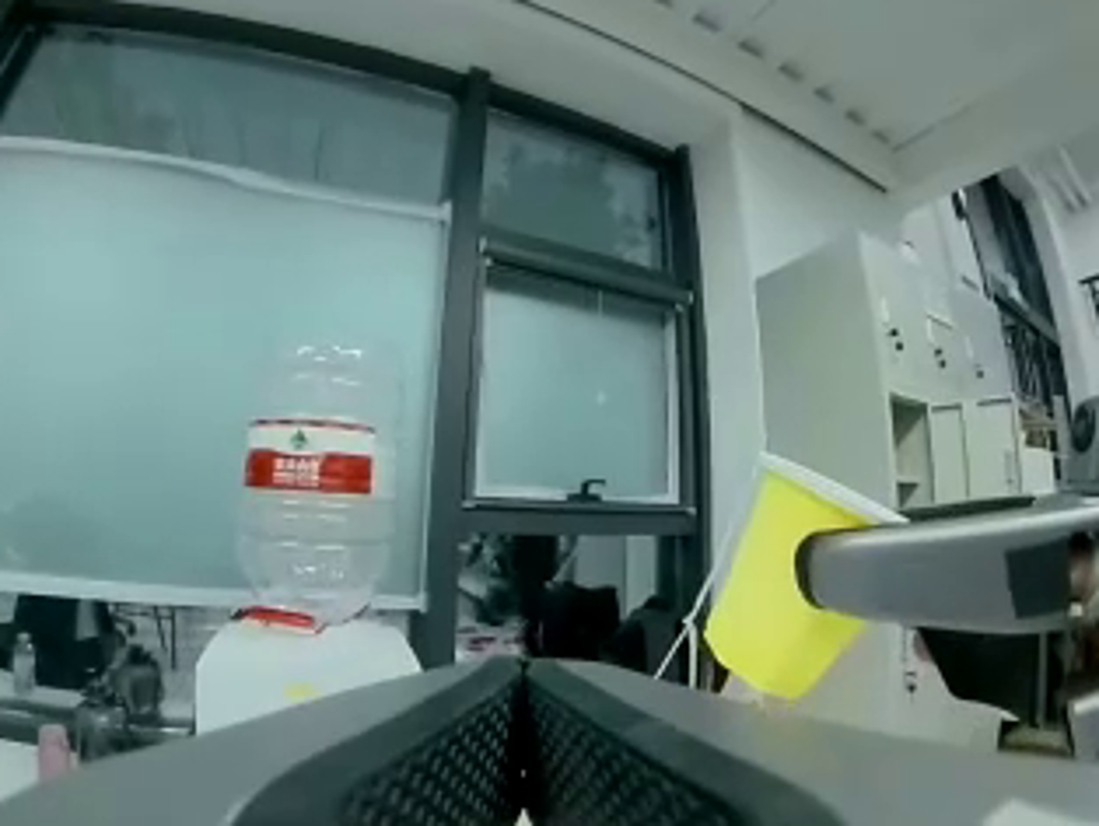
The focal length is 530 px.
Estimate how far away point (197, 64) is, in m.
1.36
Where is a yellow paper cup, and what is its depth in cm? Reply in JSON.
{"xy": [775, 645], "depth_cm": 17.1}
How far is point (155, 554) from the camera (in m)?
1.14
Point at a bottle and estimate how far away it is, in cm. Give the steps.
Position in the image: (316, 456)
Edges: (309, 620), (329, 348)
Apparent size = sqrt((329 - 309)**2 + (620 - 348)**2) = 273 px
Physical size ~ 38.7 cm
Distance = focal length * physical size / apparent size = 530 * 38.7 / 273 = 75.1 cm
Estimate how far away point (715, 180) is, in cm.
183.1
